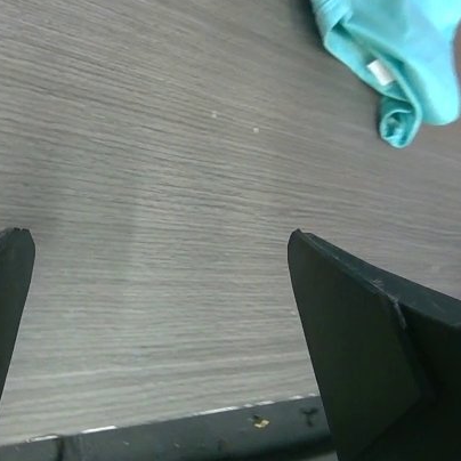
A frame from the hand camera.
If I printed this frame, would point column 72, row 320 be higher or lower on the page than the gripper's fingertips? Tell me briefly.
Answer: Point column 72, row 320 is lower in the frame.
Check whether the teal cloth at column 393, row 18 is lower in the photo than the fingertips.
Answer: No.
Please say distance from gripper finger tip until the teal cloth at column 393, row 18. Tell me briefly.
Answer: My estimate: 25.8 cm.
